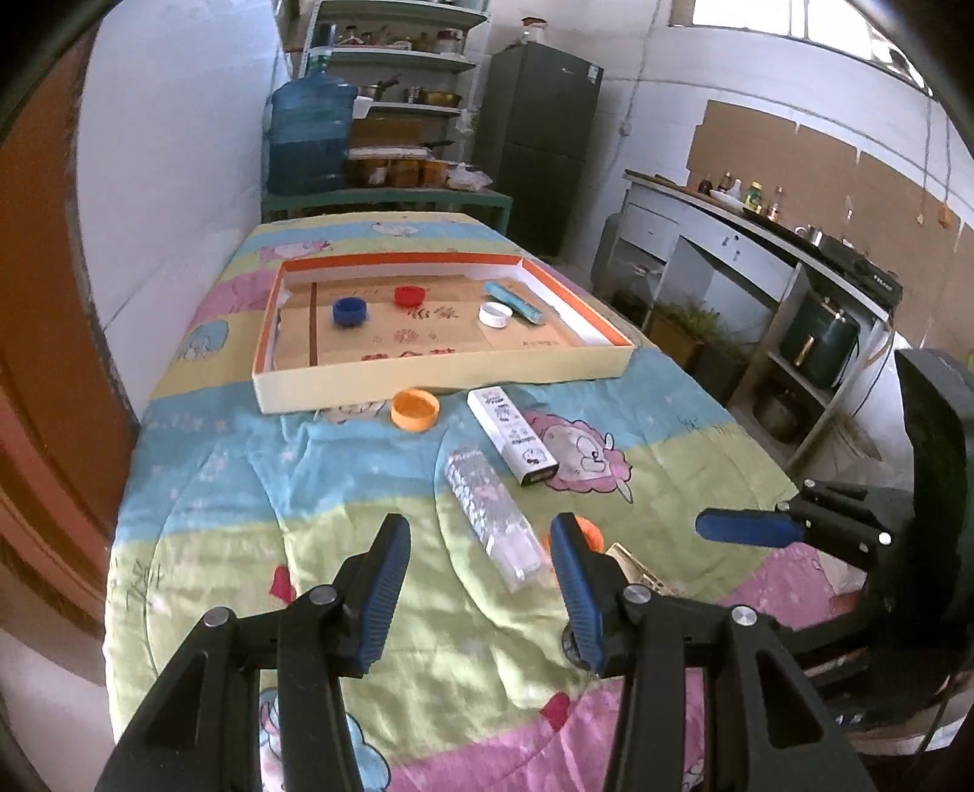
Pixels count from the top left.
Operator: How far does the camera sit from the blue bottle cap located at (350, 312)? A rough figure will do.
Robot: About 12 inches
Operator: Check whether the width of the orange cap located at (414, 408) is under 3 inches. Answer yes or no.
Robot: Yes
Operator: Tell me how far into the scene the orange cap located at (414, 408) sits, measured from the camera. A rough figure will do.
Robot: About 9 inches
